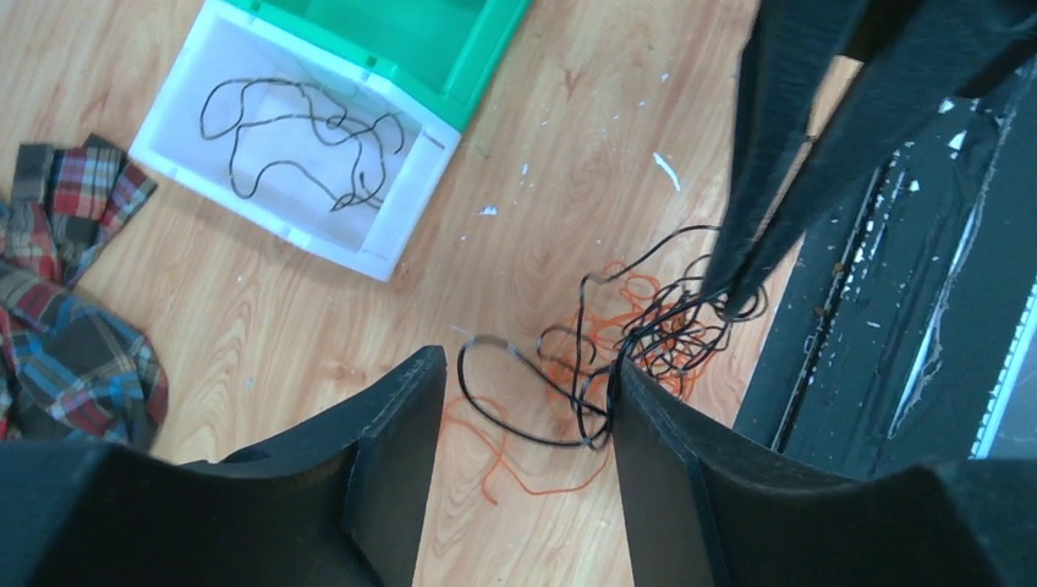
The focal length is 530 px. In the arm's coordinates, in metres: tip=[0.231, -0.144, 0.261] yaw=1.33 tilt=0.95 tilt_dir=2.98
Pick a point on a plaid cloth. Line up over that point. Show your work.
Plaid cloth: at (84, 388)
Spot straight below the gripper: (567, 349)
Offset right in the picture: about -0.369 m
Offset up in the picture: about -0.036 m
Picture right, in the arm's axes = (cos(yaw), sin(yaw)) = (cos(1.33), sin(1.33)) = (0.238, 0.971)
Picture up, in the arm's axes = (-sin(yaw), cos(yaw)) = (-0.971, 0.238)
Move = offset right * picture right + offset up * picture up = -0.369 * (0.238, 0.971) + (-0.036) * (-0.971, 0.238) = (-0.053, -0.367) m
Goal = tip + move = (0.231, -0.144) + (-0.053, -0.367) = (0.178, -0.511) m
Length of the move = sqrt((-0.053)^2 + (-0.367)^2) = 0.371 m
Lined up before moving (within 0.02 m)? 0.371 >= 0.02, so no
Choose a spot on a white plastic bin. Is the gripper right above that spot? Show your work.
White plastic bin: at (235, 48)
Spot straight below the gripper: (567, 349)
Offset right in the picture: about -0.231 m
Offset up in the picture: about 0.208 m
Picture right, in the arm's axes = (cos(yaw), sin(yaw)) = (cos(1.33), sin(1.33)) = (0.238, 0.971)
Picture up, in the arm's axes = (-sin(yaw), cos(yaw)) = (-0.971, 0.238)
Move = offset right * picture right + offset up * picture up = -0.231 * (0.238, 0.971) + 0.208 * (-0.971, 0.238) = (-0.257, -0.175) m
Goal = tip + move = (0.231, -0.144) + (-0.257, -0.175) = (-0.026, -0.319) m
Length of the move = sqrt((-0.257)^2 + (-0.175)^2) = 0.311 m
Lined up (within 0.02 m)? 0.311 >= 0.02, so no
